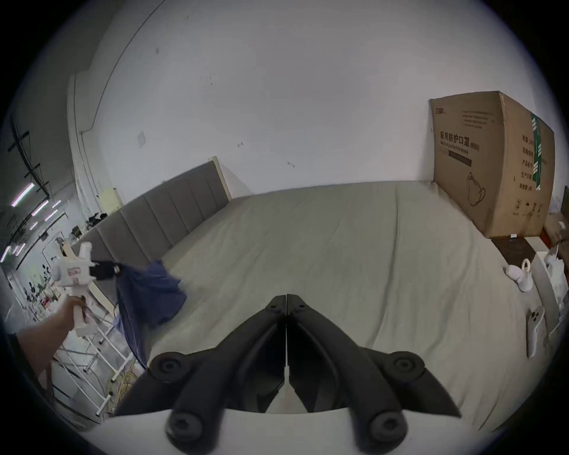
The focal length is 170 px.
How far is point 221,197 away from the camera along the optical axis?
1.241 metres

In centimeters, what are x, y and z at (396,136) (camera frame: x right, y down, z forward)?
(63.3, -51.7, 72.3)

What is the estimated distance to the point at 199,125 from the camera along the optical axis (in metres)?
1.083

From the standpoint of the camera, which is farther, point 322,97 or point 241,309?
point 322,97

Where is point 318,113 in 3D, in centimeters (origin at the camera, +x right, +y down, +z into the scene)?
(19.8, -65.8, 81.5)

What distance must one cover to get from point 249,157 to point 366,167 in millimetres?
784

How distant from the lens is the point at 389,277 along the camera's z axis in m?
0.352

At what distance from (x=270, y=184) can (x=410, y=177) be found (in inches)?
37.31

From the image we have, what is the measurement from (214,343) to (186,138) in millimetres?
1531

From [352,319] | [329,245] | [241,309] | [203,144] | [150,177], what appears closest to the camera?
[352,319]

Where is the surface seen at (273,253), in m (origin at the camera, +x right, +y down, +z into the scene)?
(-0.037, 0.088, 0.563)

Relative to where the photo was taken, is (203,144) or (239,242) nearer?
(239,242)

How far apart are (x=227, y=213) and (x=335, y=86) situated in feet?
3.329

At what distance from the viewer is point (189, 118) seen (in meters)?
1.068

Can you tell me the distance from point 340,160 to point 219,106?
93.2cm

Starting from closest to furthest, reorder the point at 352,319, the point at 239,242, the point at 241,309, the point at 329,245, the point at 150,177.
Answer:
the point at 352,319 → the point at 241,309 → the point at 329,245 → the point at 239,242 → the point at 150,177

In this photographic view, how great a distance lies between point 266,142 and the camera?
3.344 feet

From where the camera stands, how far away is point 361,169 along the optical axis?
90.9cm

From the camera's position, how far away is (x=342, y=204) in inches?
29.33

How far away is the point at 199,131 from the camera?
3.660 feet

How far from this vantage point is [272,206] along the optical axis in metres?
0.937

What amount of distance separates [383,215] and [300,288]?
1.413ft
